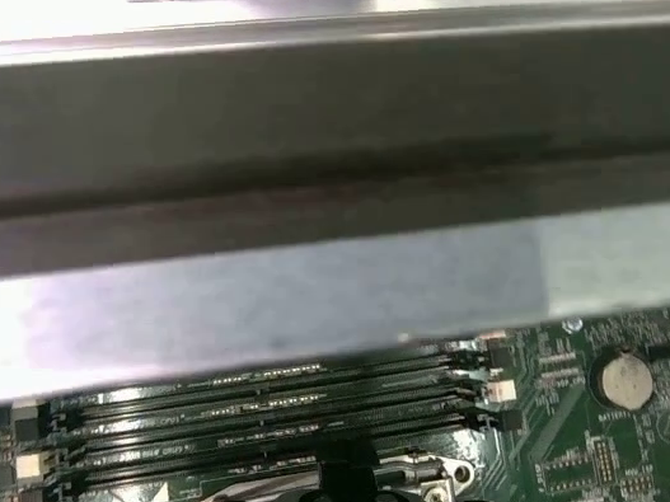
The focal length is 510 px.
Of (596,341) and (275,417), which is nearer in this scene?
(275,417)

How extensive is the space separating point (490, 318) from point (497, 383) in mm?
52

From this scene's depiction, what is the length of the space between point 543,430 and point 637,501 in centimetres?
4.5

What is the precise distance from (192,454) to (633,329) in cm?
17.2

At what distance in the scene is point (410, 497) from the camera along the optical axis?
0.386ft

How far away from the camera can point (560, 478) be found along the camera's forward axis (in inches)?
7.21

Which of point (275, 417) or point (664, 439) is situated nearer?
point (275, 417)

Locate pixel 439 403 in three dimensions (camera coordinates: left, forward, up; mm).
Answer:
(-37, 179, -54)

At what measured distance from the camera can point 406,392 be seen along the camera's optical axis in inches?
7.00

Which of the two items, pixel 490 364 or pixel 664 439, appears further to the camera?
pixel 664 439

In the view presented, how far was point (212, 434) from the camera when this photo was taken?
0.167 m

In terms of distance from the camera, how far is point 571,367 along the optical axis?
0.628 feet

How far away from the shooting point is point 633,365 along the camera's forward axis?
189 mm

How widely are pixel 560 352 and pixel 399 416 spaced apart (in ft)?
0.220

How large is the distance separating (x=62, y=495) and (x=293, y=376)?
81 mm

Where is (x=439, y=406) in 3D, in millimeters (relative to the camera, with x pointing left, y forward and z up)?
(-37, 179, -55)

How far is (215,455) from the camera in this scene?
0.166 m

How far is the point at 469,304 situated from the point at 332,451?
7.6 centimetres

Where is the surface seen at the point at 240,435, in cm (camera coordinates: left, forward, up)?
(3.2, 16.8, -6.3)

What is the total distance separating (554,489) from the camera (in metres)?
0.182

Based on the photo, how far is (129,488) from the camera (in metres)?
0.161
